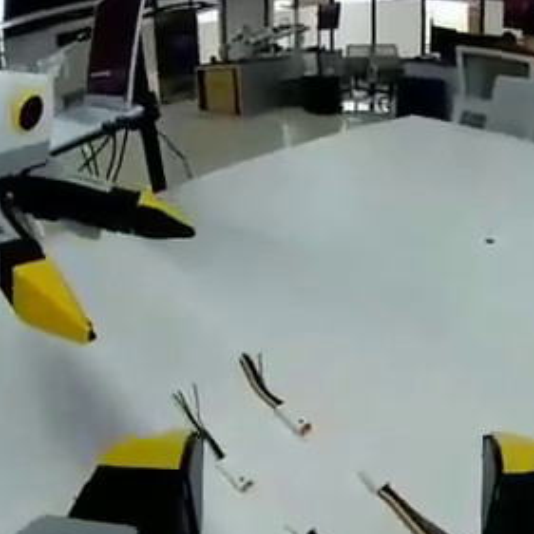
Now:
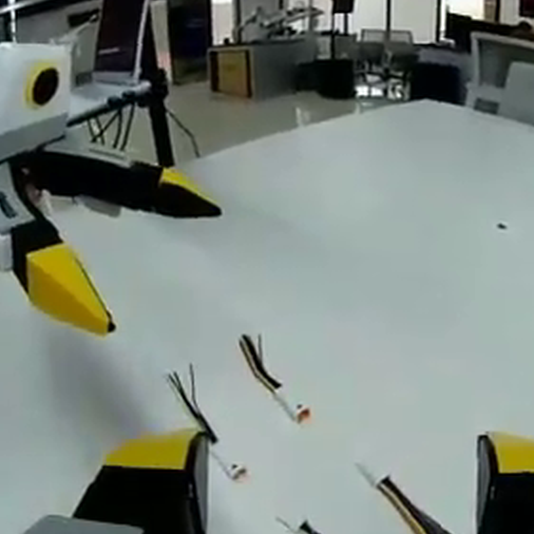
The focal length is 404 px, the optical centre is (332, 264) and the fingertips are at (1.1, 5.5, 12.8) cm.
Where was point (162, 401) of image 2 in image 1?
[162, 414]
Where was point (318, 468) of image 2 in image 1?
[320, 478]
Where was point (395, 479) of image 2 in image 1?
[395, 486]
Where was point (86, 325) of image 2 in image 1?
[69, 335]
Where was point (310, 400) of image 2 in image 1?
[310, 414]
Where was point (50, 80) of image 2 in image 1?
[35, 107]
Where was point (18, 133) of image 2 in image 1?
[4, 157]
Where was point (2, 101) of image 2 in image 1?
out of view
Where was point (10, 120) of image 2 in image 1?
out of view
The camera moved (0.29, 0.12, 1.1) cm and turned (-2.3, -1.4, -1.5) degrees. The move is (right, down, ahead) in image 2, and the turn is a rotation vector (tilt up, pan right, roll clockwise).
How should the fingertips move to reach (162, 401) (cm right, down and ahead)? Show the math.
Same point in image 1: (162, 414)
Lens distortion: too large to triangulate
Estimated depth ≈ 25.6 cm
Right of the camera ≈ -12.0 cm
Down from the camera ≈ 9.7 cm
Offset = (right, down, depth) − fingertips = (-12.0, 9.7, 25.6) − (1.1, 5.5, 12.8) = (-13.1, 4.2, 12.8) cm
Is that point where the fingertips would close? no
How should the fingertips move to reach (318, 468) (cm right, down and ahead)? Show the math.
Same point in image 1: (320, 478)
Lens distortion: too large to triangulate
Estimated depth ≈ 21.8 cm
Right of the camera ≈ -0.8 cm
Down from the camera ≈ 12.1 cm
Offset = (right, down, depth) − fingertips = (-0.8, 12.1, 21.8) − (1.1, 5.5, 12.8) = (-1.9, 6.6, 9.0) cm
Is that point where the fingertips would close? no
